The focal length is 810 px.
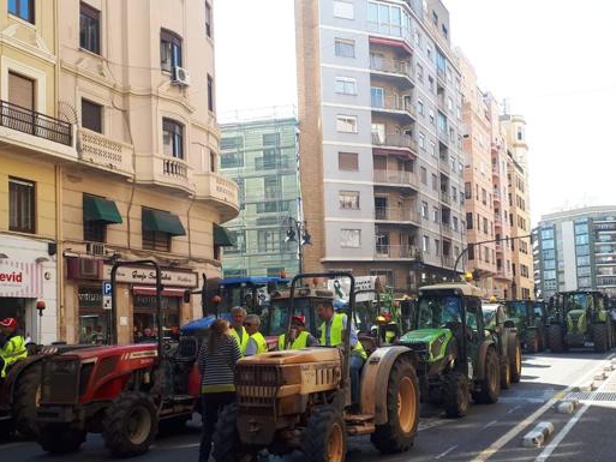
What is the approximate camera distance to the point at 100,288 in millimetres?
24723

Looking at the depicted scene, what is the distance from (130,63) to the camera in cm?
2692

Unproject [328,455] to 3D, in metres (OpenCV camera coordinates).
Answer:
(0.20, 2.24, 8.07)

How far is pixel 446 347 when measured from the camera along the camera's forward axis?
14.1 meters

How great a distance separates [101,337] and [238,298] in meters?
7.28

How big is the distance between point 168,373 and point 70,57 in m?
15.6

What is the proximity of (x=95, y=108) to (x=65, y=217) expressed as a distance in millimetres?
4169

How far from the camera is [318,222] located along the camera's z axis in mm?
52426

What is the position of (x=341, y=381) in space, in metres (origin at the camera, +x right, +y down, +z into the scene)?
(0.38, 1.68, 9.05)

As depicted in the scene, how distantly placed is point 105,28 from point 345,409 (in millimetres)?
20097

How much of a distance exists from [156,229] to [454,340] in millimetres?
14629

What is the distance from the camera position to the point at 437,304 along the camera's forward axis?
1522 centimetres

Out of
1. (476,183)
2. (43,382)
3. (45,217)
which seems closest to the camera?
(43,382)

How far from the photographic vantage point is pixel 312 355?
856 centimetres

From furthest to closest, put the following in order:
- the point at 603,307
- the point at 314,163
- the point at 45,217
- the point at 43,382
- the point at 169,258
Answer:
the point at 314,163 > the point at 603,307 > the point at 169,258 > the point at 45,217 > the point at 43,382

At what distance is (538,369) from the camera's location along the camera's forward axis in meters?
23.2

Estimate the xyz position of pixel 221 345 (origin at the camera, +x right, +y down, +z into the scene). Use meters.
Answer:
(-0.98, 1.29, 9.10)

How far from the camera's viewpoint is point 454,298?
1503 centimetres

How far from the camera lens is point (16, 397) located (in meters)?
11.6

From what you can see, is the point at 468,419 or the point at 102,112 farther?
the point at 102,112

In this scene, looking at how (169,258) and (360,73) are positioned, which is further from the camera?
(360,73)

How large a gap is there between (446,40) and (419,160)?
54.2 feet

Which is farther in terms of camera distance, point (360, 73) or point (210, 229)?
point (360, 73)
